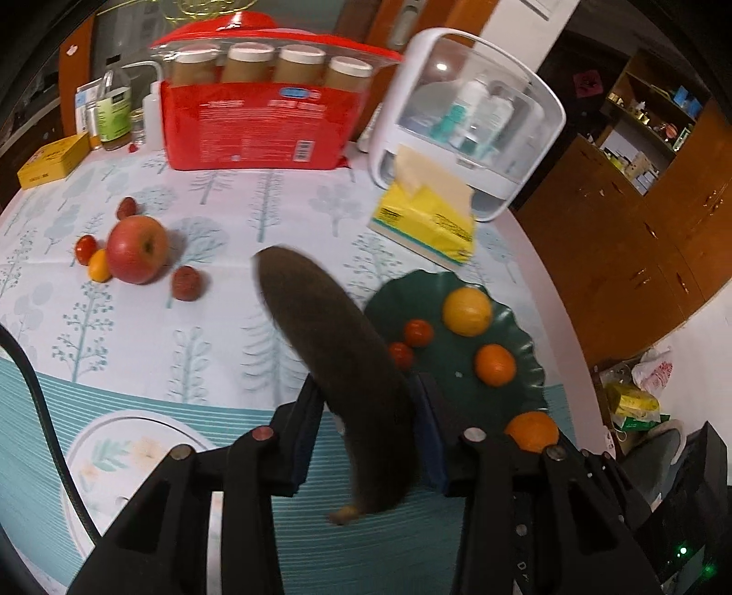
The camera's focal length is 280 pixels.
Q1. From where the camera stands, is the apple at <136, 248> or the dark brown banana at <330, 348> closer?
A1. the dark brown banana

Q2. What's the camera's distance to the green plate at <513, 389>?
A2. 286 millimeters

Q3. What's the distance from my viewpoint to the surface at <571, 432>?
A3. 292 millimeters

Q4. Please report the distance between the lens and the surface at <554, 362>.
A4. 350 millimeters

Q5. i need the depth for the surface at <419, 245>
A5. 354 millimeters

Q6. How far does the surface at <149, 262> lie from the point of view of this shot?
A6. 205 millimeters

